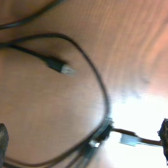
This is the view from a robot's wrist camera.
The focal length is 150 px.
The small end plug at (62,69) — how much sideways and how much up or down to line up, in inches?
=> left 0.9, up 0.3
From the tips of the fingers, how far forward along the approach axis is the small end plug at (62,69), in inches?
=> 4.4
